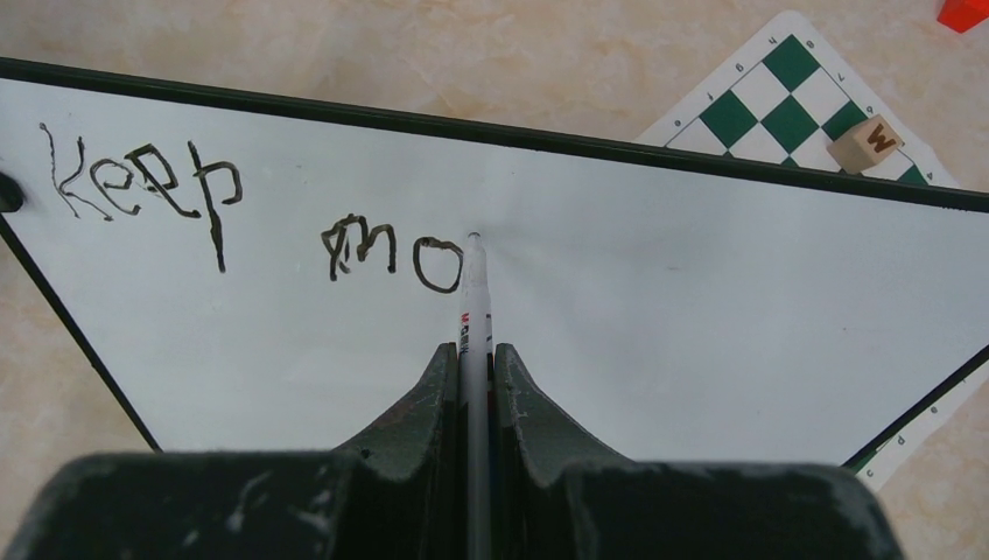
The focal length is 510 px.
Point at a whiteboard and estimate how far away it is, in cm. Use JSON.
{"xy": [736, 315], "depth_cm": 21.0}
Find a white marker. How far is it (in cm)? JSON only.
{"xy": [475, 323], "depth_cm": 14.7}
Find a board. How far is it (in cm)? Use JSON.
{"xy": [784, 98], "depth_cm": 41.8}
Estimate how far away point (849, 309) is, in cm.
20.4
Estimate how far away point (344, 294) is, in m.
0.216
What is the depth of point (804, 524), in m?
0.031
